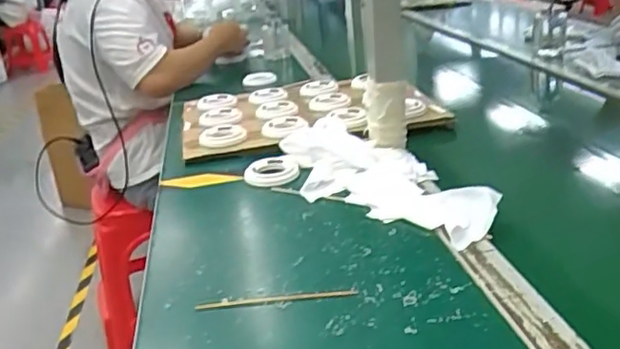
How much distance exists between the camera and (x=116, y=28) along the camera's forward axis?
1379mm

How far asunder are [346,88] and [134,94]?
0.549 m

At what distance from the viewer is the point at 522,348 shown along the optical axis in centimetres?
46.9

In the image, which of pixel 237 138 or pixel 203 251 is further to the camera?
pixel 237 138

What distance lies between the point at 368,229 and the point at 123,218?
43.39 inches

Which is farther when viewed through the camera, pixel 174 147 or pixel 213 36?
pixel 213 36

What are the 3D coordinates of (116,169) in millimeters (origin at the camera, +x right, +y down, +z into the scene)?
(-504, -14, 1589)

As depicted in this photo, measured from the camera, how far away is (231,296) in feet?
1.878

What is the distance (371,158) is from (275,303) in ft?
1.107

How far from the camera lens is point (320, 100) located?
3.762 ft

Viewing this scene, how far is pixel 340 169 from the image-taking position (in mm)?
822

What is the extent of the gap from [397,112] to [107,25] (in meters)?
0.817

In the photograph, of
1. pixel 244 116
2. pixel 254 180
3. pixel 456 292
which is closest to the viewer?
pixel 456 292

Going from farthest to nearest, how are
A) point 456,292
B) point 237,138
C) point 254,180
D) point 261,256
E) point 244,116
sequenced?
point 244,116
point 237,138
point 254,180
point 261,256
point 456,292

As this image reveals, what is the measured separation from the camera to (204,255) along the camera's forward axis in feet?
2.143

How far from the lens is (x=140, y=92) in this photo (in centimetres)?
146.3

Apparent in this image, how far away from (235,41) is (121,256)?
0.663 m

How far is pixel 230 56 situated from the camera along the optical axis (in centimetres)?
166.2

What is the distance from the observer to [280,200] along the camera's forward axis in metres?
0.763

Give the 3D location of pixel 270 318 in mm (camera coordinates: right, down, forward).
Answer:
(-35, 127, 536)

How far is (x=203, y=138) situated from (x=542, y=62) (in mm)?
915

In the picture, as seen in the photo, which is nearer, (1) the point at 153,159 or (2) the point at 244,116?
(2) the point at 244,116

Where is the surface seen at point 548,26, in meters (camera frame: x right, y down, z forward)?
(0.585, -0.363, 1.493)
